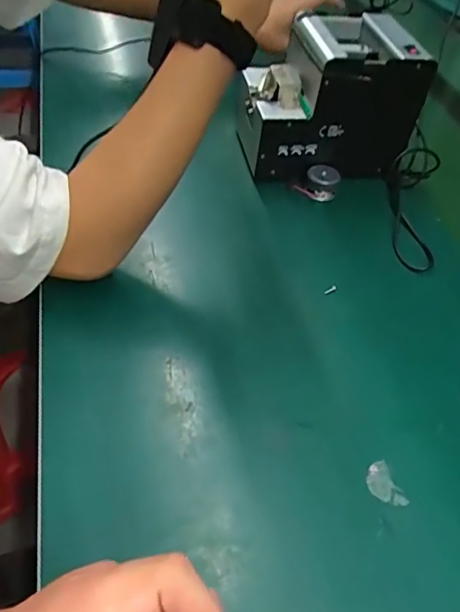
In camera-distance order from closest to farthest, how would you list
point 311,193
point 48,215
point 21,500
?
point 48,215, point 311,193, point 21,500

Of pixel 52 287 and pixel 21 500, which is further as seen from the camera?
pixel 21 500

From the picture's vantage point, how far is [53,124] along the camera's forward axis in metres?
0.98

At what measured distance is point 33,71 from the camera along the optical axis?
1862 millimetres

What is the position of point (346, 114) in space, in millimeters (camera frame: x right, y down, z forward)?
(126, -208, 547)

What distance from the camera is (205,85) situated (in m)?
0.38

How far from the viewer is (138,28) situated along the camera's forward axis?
0.75 meters

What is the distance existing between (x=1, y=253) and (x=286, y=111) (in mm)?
342

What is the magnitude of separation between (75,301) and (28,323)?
17.9 centimetres

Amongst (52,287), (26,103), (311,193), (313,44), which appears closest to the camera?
(52,287)

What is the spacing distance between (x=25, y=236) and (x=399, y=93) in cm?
41.2

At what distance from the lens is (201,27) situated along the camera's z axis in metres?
0.38

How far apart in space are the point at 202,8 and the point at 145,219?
0.16 meters

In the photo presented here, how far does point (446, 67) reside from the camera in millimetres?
1098

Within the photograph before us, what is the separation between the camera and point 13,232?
37.8 centimetres

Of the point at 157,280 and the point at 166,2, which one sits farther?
the point at 157,280

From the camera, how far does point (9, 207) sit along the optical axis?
0.39 metres

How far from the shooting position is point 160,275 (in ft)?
1.60

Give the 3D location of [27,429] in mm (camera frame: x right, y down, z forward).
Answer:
(-479, 292, 1190)

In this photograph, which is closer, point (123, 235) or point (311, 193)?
point (123, 235)

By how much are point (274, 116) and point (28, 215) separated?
0.30 meters

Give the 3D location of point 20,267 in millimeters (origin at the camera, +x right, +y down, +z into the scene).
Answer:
(-167, -31, 401)

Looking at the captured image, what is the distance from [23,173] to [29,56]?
168.7 centimetres
